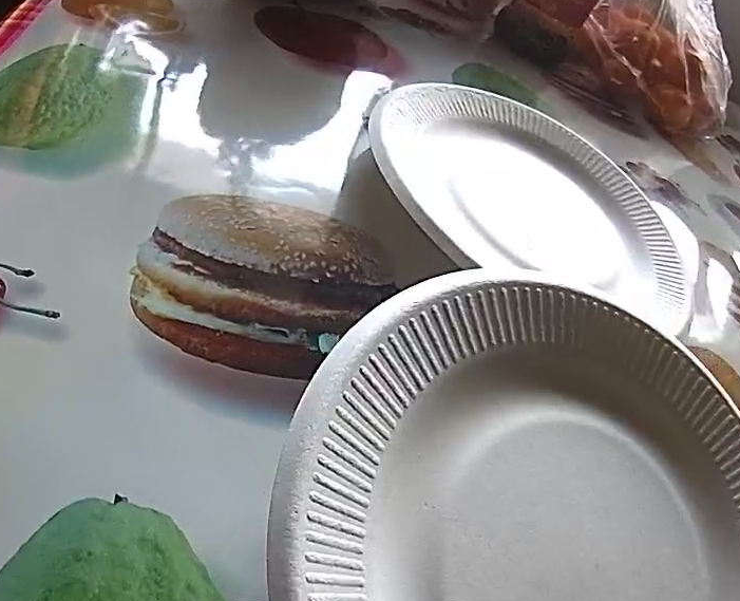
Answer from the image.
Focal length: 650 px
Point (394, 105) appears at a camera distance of 29.4 centimetres.
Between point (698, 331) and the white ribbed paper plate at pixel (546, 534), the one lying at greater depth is point (698, 331).
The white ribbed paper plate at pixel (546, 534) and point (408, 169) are 16.2 centimetres apart.
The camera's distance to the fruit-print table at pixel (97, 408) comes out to 16.9 centimetres.
